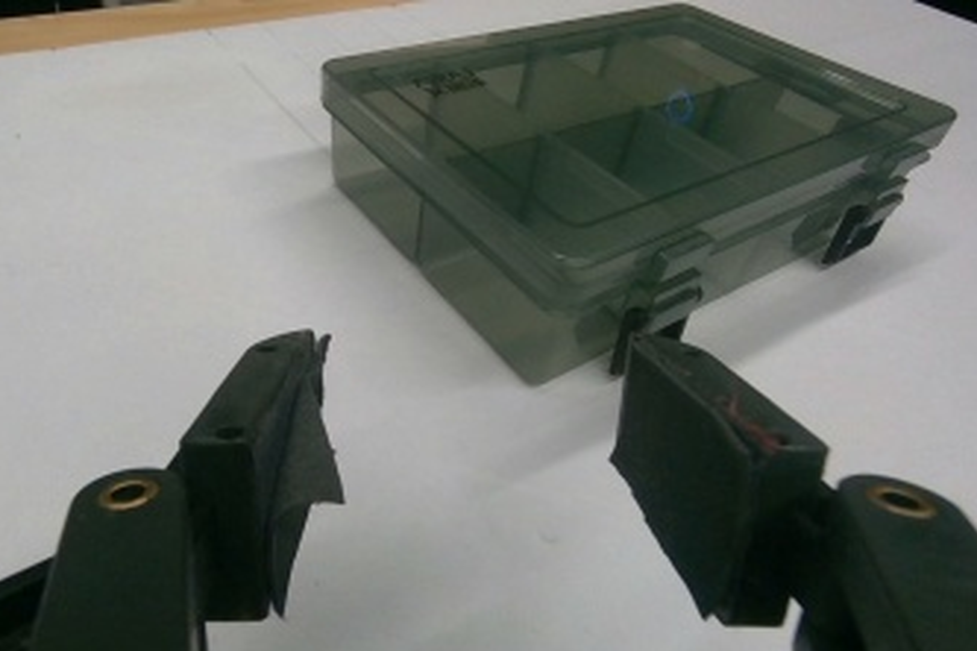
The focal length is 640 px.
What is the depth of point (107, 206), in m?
0.236
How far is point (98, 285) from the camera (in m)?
0.208
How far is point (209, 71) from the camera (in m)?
0.318
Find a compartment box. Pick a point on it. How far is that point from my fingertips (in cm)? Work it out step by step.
Where the fingertips would meet: at (465, 363), depth ≈ 11.2 cm
Compartment box: at (506, 180), depth ≈ 18.0 cm
Forward = object depth - fingertip depth = 18.0 - 11.2 = 6.8 cm
Right of the fingertips ≈ 1.8 cm
Down from the fingertips ≈ -5.1 cm
Total distance = √(forward² + right² + down²) = √(6.8² + 1.8² + (-5.1)²) = 8.7 cm
